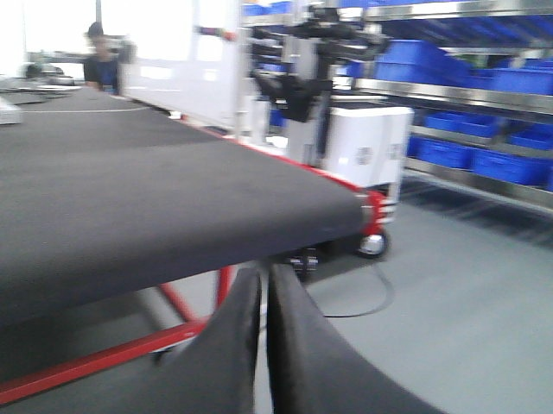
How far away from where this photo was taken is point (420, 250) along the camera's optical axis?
2536 millimetres

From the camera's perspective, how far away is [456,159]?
3.114 m

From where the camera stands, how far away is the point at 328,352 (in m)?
0.076

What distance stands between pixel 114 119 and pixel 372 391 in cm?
164.5

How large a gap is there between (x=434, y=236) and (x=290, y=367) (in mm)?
2904

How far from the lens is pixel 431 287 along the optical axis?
211.5cm

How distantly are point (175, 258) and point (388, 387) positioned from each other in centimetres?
60.6

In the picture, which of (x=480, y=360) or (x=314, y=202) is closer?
(x=314, y=202)

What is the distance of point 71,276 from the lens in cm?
56.2

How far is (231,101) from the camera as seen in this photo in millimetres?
1417

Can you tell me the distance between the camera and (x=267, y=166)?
3.469ft

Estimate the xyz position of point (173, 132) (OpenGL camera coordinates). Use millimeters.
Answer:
(-315, 187, -1421)

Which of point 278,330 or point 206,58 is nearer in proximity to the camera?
point 278,330

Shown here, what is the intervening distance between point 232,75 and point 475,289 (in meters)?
1.609

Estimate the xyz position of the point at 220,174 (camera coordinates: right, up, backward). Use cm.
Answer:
(-10.7, 3.1, -96.2)

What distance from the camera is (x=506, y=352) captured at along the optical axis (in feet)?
5.408

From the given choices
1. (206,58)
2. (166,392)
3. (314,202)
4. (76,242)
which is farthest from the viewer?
(206,58)

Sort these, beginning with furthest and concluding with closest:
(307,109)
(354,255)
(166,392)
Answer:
(354,255)
(307,109)
(166,392)

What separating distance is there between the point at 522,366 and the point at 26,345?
70.31 inches

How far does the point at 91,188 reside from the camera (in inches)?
31.90

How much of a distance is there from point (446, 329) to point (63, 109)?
180.8 cm

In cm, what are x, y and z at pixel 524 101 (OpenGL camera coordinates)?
(159.0, 54.1, -267.5)

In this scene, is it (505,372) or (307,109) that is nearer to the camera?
(505,372)
